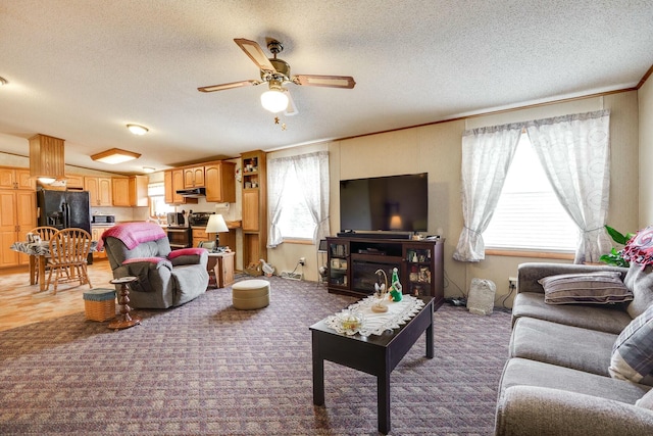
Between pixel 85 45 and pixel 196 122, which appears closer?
pixel 85 45

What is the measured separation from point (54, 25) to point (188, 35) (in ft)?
3.07

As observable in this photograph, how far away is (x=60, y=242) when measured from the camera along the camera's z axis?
424 centimetres

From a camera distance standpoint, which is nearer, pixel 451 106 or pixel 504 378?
pixel 504 378

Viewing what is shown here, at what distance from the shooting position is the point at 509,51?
2207 mm

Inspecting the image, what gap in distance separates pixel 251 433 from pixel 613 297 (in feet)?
7.83

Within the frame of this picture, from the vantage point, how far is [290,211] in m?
5.22

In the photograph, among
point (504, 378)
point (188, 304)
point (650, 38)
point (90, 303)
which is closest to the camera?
point (504, 378)

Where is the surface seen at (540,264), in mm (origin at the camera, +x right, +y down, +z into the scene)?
(1747, 384, 2383)

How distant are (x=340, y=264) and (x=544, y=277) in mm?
2411

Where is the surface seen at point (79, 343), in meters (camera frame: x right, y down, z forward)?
(-2.21, 1.12, 2.61)

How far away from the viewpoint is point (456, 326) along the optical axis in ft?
9.50

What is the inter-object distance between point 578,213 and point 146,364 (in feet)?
13.6

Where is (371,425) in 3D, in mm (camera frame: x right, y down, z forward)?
(244, 1113, 1566)

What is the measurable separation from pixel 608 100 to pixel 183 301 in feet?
16.6

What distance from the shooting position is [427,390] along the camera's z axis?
1864 mm

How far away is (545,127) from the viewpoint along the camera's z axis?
121 inches

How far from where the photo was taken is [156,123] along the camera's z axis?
4051mm

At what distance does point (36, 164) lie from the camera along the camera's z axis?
4.96 meters

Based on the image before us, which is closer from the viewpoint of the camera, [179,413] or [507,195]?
[179,413]

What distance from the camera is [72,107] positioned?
12.0 feet

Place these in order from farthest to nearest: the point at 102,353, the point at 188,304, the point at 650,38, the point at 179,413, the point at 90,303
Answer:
1. the point at 188,304
2. the point at 90,303
3. the point at 102,353
4. the point at 650,38
5. the point at 179,413

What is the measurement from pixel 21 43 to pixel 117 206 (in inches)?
248
